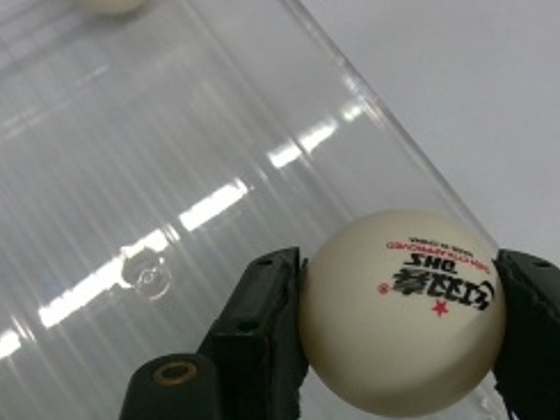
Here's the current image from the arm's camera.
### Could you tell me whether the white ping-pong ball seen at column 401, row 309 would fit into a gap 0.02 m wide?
no

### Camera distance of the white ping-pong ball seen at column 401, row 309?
From where the picture was taken, the white ping-pong ball seen at column 401, row 309 is about 87 mm away.

